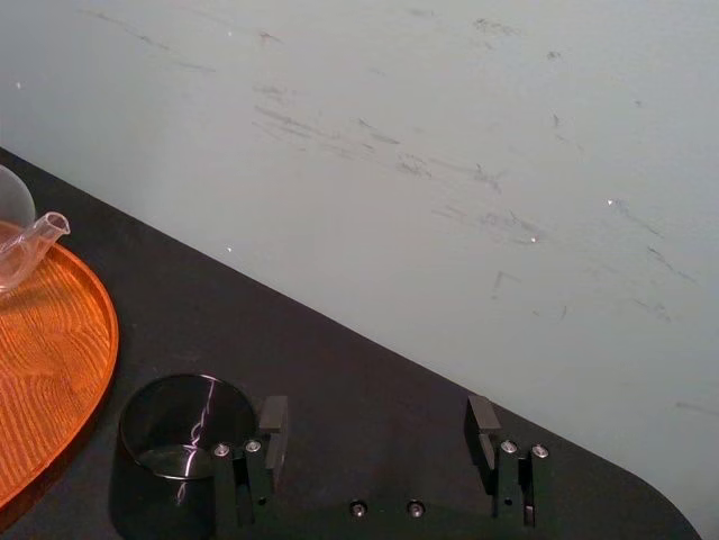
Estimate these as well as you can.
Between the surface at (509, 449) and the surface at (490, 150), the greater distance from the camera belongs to the surface at (490, 150).
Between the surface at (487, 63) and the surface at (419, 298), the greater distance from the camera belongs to the surface at (419, 298).
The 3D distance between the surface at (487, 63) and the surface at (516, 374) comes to 11.1 inches.
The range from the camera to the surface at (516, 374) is 17.0 inches.
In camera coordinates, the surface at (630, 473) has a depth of 16.7 inches.
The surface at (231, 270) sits 18.3 inches from the camera.
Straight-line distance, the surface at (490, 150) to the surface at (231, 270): 11.0 inches.
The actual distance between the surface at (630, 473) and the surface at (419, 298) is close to 10.4 inches.
